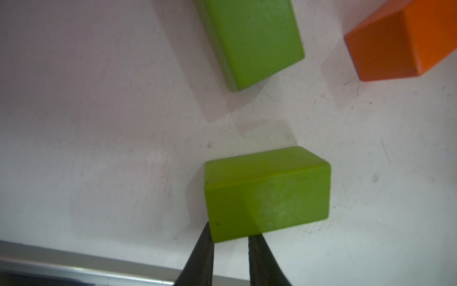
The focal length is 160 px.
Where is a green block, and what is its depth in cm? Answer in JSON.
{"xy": [267, 191], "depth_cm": 7.4}
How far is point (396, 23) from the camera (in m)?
0.068
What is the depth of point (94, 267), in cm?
10.2
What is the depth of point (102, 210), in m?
0.096
